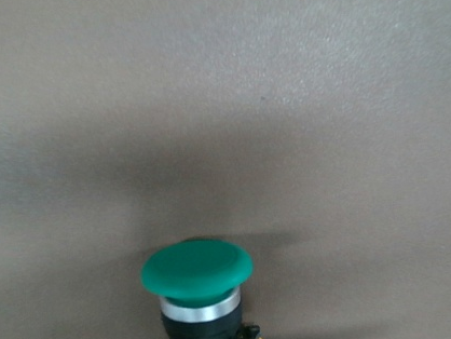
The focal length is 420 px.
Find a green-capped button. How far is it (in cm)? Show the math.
Pixel: (193, 273)
Opposite edges: (141, 273), (250, 273)
Apparent size = 250 - 141 = 109 px
Real size ≈ 3.8 cm
Distance = focal length * real size / apparent size = 420 * 3.8 / 109 = 14.6 cm
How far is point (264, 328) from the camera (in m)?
0.174
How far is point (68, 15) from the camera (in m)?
0.139
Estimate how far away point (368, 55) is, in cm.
14.6
